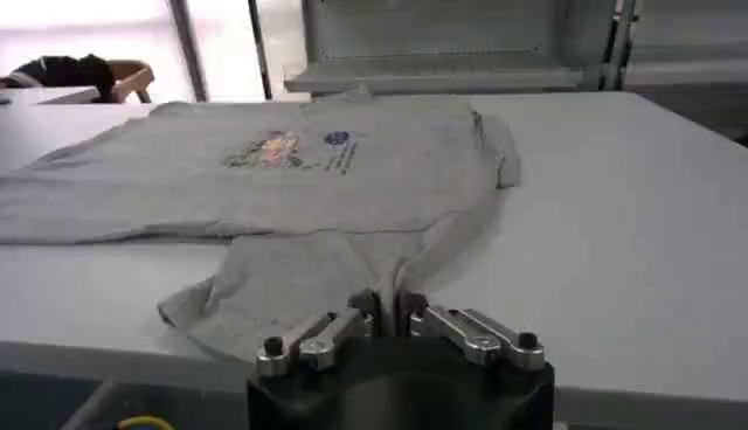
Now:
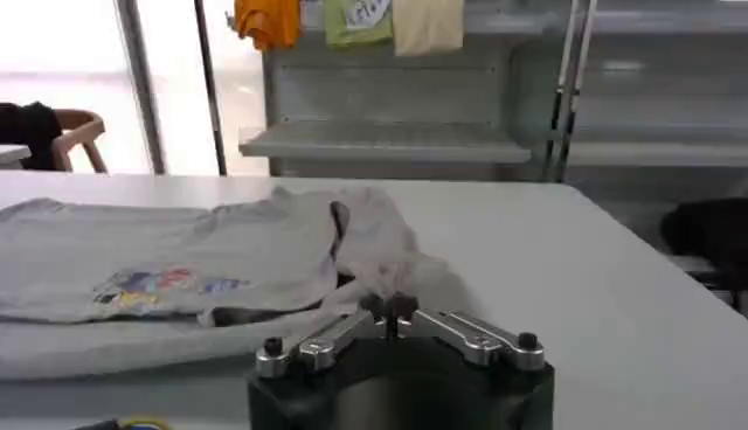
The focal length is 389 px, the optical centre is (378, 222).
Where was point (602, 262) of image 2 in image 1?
[665, 153]
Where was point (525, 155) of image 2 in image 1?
[577, 79]
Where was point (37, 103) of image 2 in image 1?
[91, 55]
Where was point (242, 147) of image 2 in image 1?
[287, 84]
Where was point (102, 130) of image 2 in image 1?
[152, 78]
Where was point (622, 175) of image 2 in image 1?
[684, 100]
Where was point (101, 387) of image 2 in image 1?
[214, 243]
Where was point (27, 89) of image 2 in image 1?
[80, 41]
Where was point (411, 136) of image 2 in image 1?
[456, 65]
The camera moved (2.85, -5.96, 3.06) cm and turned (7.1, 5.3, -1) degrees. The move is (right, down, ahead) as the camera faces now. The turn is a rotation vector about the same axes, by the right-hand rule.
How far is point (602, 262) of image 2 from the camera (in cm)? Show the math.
Match in image 1: (665, 153)
Lens distortion: small
Without the rotation = (665, 153) rotated by (-7.1, -5.3, 1) degrees = (610, 209)
Disparity in y = 209 − 262 = -53 px
Pixels from centre = 209 − 222 = -13 px
Depth = (focal length × move down − pixels from centre × move ahead) / disparity = (389 × (-5.96) − (-13) × 3.06) / (-53) = (-2318.44 − (-39.78)) / (-53) = -2278.66 / (-53) = 43.0 cm
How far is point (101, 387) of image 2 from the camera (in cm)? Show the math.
Match in image 1: (214, 243)
Lens distortion: small
Without the rotation = (214, 243) rotated by (-7.1, -5.3, 1) degrees = (166, 291)
Disparity in y = 291 − 387 = -96 px
Pixels from centre = 291 − 222 = 69 px
Depth = (focal length × move down − pixels from centre × move ahead) / disparity = (389 × (-5.96) − 69 × 3.06) / (-96) = (-2318.44 − 211.14) / (-96) = -2529.58 / (-96) = 26.3 cm
